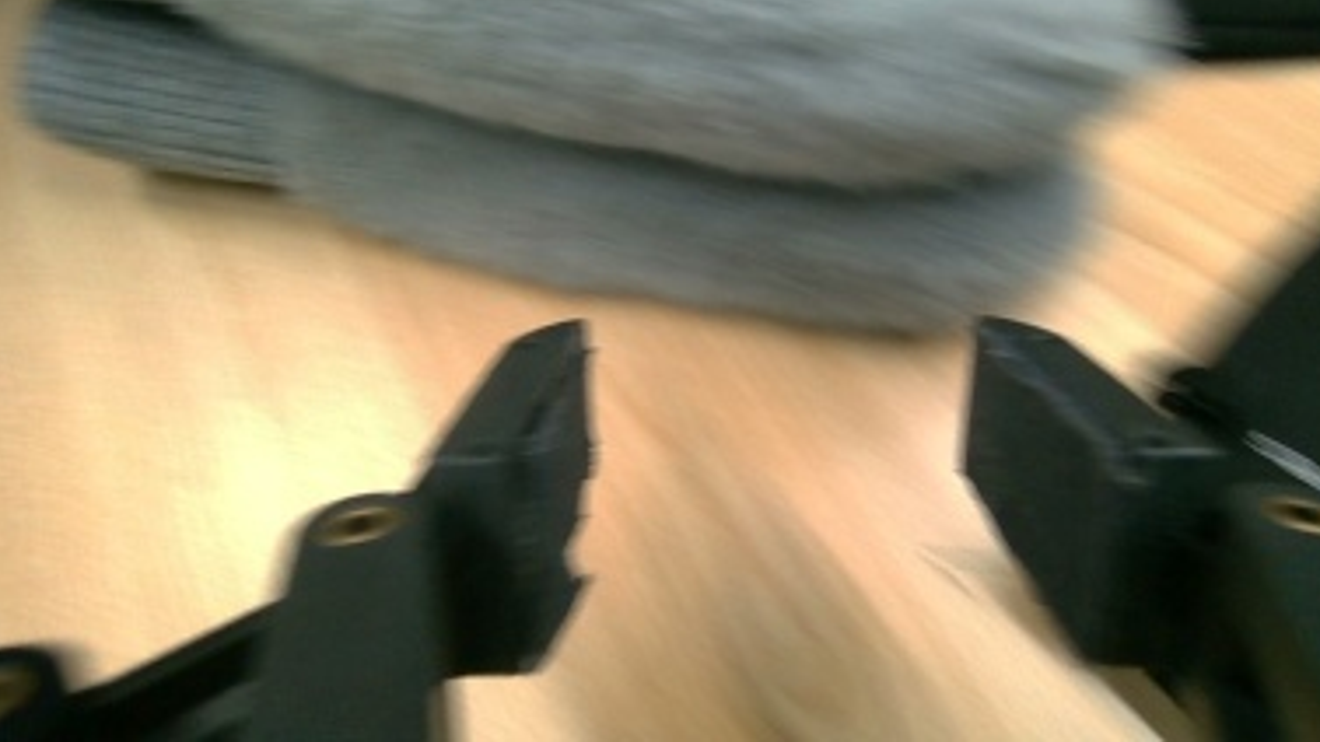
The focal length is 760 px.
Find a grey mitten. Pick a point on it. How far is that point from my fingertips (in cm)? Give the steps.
Where the fingertips would meet: pixel (773, 366), depth ≈ 11.2 cm
Grey mitten: pixel (586, 218), depth ≈ 15.2 cm
Forward = object depth − fingertip depth = 15.2 − 11.2 = 4.0 cm
Right of the fingertips ≈ -3.4 cm
Down from the fingertips ≈ -2.7 cm
Distance = √(forward² + right² + down²) = √(4.0² + (-3.4)² + (-2.7)²) = 5.9 cm
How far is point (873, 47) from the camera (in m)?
0.115
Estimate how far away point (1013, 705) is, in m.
0.122
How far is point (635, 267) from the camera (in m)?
0.156
